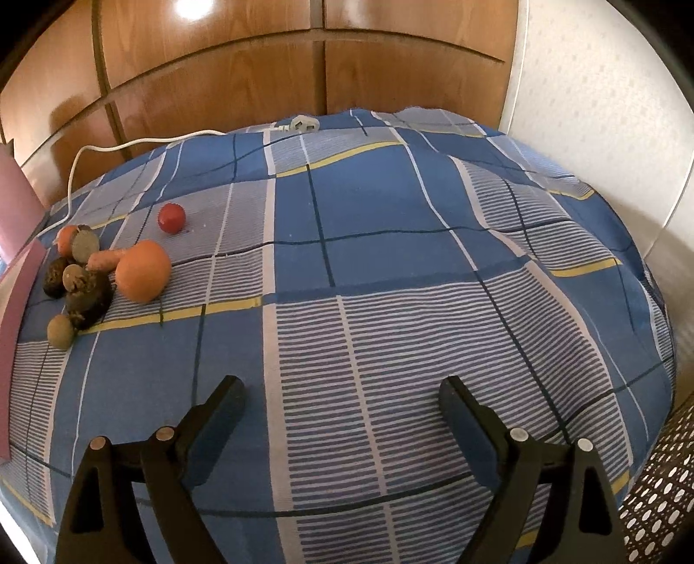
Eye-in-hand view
Q1. Between pixel (438, 243) and pixel (436, 354), which is further from where the shot was taken? Tell me briefly.
A1. pixel (438, 243)

Q2. Between pixel (522, 214) and pixel (152, 194), which is further from where the shot was taken? Tell me briefly.
A2. pixel (152, 194)

Q3. Between pixel (460, 129) and pixel (432, 412), which is further from where the shot was taken? Tell me briefly.
A3. pixel (460, 129)

Q4. Estimate depth: pixel (377, 74). Tell me briefly.
A4. Pixel (377, 74) sits about 32 cm away.

